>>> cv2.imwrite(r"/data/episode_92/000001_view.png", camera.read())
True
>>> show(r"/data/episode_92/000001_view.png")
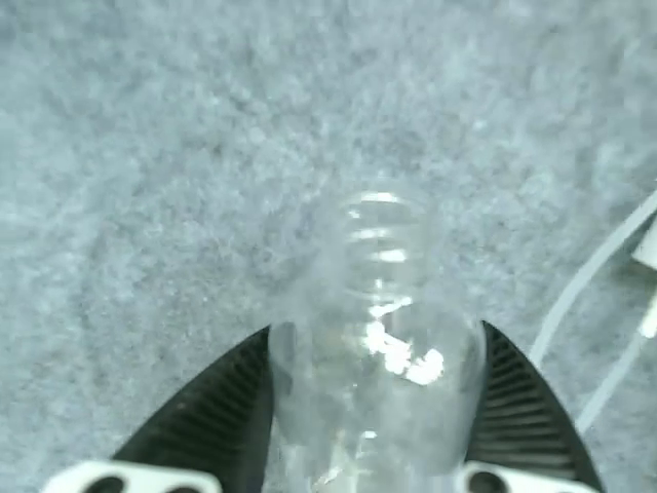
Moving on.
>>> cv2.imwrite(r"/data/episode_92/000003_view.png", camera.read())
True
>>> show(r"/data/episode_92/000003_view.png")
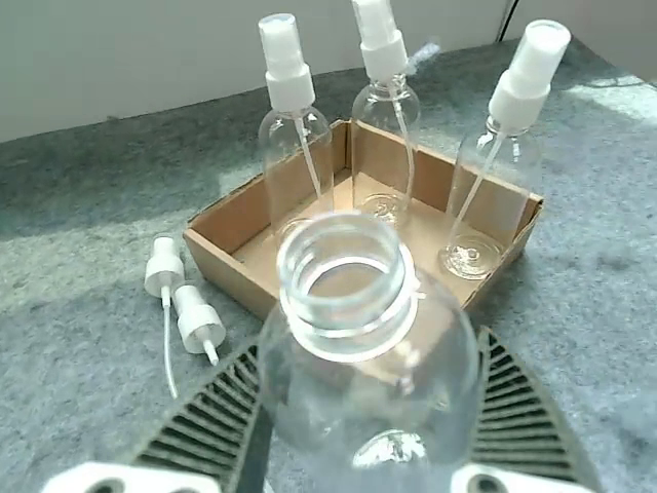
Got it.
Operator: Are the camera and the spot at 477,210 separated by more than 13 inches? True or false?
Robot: false
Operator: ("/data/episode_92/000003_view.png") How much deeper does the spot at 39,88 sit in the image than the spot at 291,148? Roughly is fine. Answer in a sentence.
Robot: Seen from the camera, the spot at 39,88 lies further off than the spot at 291,148 by about 6 inches.
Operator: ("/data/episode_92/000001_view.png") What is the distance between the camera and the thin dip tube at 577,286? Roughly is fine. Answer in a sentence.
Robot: The thin dip tube at 577,286 lies at roughly 5 inches from the camera.
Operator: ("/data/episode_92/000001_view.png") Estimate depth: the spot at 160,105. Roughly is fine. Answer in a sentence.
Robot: The estimated depth of the spot at 160,105 from the camera is 5 inches.
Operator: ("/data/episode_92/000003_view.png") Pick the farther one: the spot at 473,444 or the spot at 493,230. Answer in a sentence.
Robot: As for the spot at 473,444 and the spot at 493,230, the farther away is the spot at 493,230.
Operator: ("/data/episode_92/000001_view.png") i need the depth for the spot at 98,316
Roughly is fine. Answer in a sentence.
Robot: The camera sees the spot at 98,316 at a depth of 5 inches.
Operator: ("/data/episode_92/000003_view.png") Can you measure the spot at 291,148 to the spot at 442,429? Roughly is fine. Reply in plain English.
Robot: Straight-line distance, the spot at 291,148 to the spot at 442,429: 7 inches.
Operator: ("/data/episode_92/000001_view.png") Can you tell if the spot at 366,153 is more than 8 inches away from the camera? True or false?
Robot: false
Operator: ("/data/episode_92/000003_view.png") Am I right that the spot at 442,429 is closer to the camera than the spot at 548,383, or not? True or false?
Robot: true
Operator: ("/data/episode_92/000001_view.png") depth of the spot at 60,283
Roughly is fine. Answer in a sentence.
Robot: The z-distance from the camera to the spot at 60,283 is 5 inches.
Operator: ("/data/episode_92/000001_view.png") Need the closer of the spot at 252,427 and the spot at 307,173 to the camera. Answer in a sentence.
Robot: Looking at the spot at 252,427 and the spot at 307,173, the camera sits closer to the spot at 252,427.
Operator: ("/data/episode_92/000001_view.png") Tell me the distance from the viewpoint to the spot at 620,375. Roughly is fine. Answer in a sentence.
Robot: The distance from the camera to the spot at 620,375 is 6 inches.
